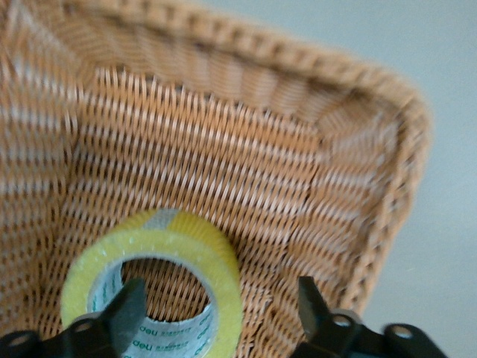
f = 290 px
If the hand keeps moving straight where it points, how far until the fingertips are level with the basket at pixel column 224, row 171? Approximately 57 mm
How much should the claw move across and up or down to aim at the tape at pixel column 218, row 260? Left: 2 mm; up: 13 mm
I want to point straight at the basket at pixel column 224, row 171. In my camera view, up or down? Up
